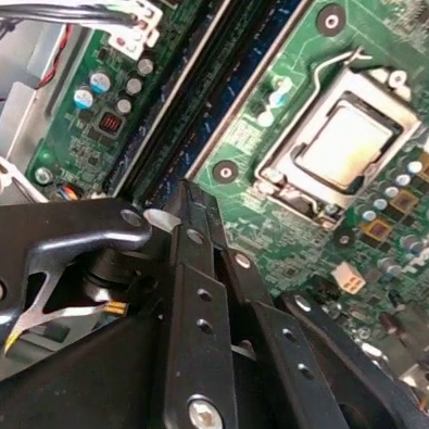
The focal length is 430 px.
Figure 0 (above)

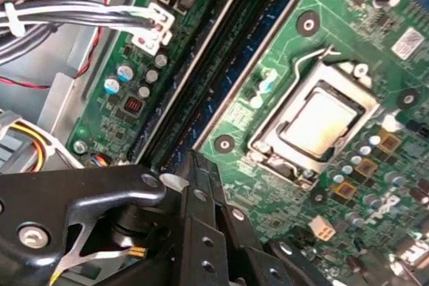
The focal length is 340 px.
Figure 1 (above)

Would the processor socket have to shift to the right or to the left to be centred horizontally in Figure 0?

Left

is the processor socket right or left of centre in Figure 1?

Right

